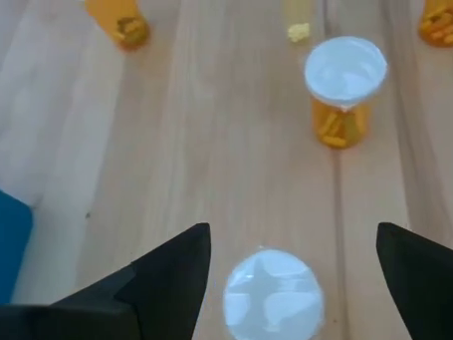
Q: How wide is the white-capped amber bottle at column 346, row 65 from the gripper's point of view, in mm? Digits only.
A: 37
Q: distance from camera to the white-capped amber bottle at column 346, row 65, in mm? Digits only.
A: 180
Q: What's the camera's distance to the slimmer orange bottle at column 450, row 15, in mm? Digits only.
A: 227
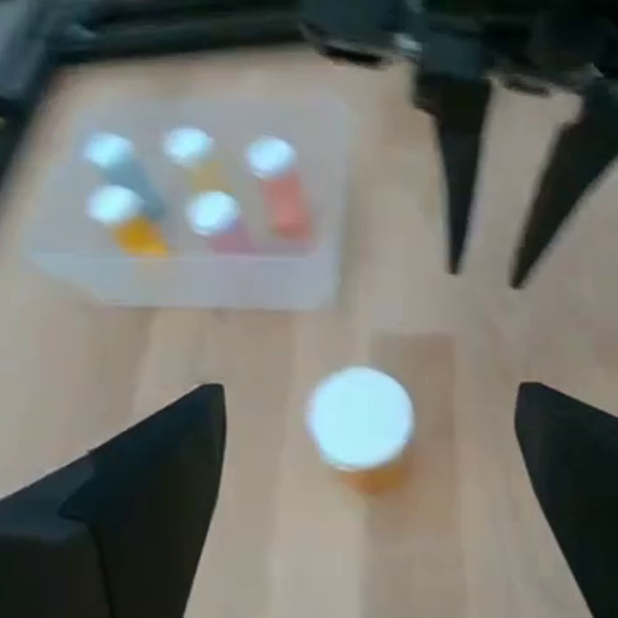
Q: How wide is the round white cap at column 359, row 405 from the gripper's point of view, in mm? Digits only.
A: 45
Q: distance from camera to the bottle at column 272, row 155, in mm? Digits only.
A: 328
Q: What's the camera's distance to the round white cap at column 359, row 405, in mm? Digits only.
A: 240
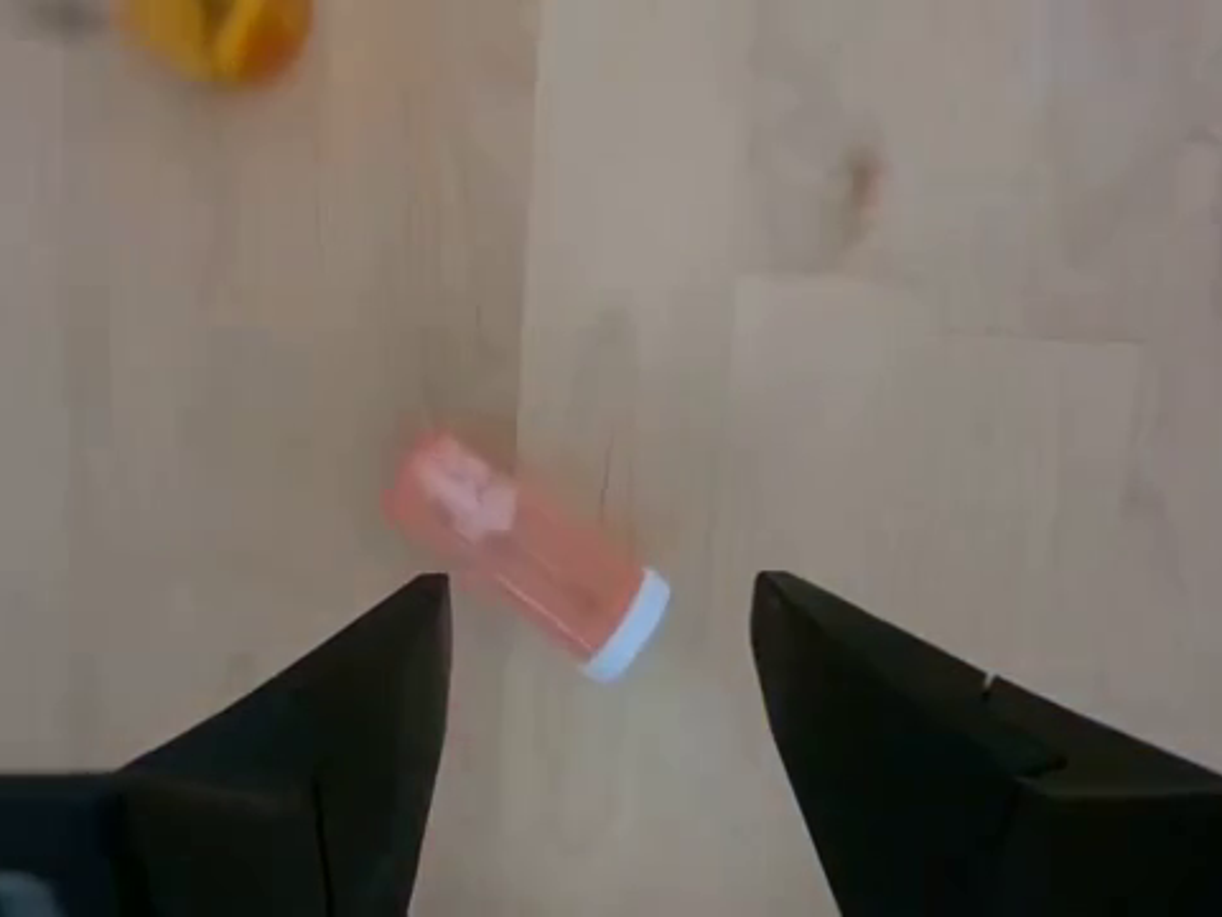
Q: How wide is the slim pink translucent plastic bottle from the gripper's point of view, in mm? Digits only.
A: 22
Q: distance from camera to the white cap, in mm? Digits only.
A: 174
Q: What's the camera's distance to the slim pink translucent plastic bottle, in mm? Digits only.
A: 185
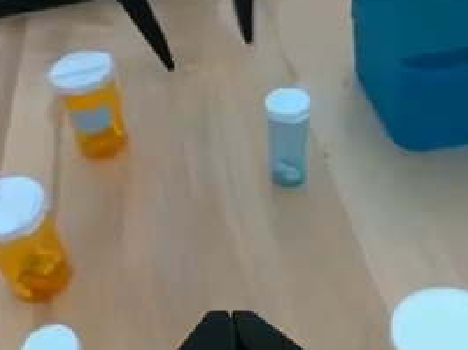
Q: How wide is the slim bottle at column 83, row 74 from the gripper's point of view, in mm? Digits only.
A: 37
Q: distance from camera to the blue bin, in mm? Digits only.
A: 443
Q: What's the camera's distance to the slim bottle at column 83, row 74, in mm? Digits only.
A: 381
